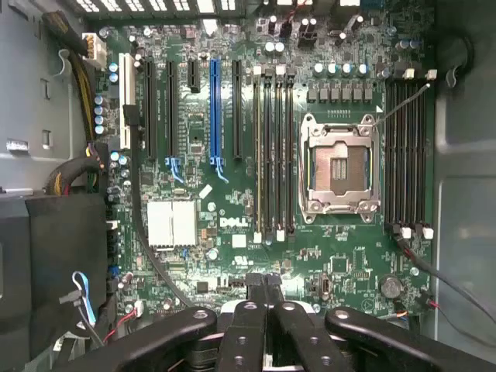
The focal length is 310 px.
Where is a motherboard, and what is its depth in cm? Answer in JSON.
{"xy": [287, 151], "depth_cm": 28.7}
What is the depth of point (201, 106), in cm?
28.8
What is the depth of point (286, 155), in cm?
28.7
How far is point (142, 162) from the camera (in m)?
0.291
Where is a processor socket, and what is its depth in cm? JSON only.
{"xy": [338, 166], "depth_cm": 28.7}
